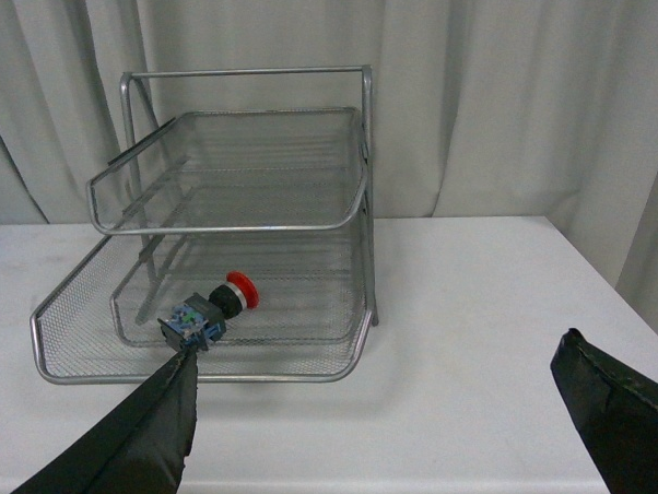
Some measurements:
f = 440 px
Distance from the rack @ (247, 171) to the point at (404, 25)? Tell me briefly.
Estimated: 31.0 centimetres.
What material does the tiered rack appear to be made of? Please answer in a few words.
Silver-coloured metal mesh
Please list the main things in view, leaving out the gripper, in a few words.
Mesh rack, push button, white table, pale curtains
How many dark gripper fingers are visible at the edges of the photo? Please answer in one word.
Two
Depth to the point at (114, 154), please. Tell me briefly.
I'd say 69.3 centimetres.
